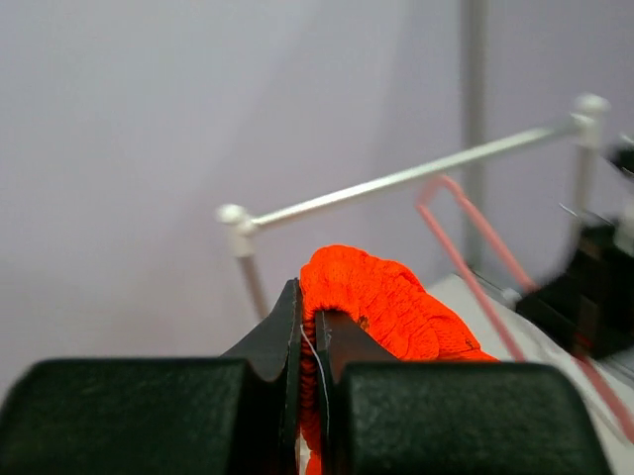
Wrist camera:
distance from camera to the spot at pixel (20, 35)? 47.5 centimeters.
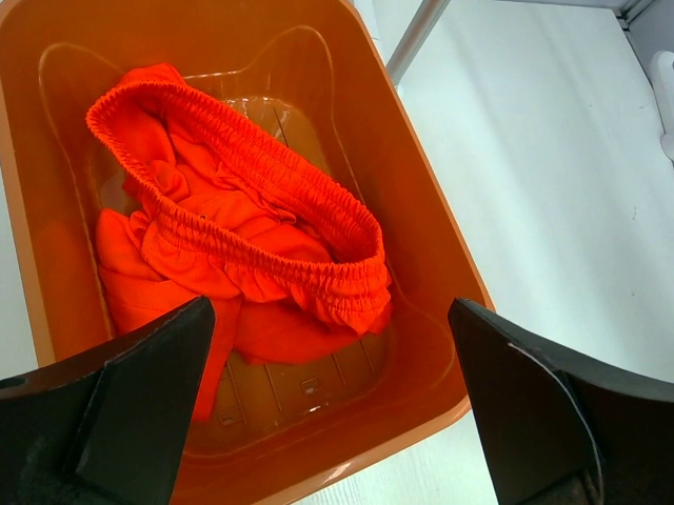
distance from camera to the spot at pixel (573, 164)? 59.9 centimeters.
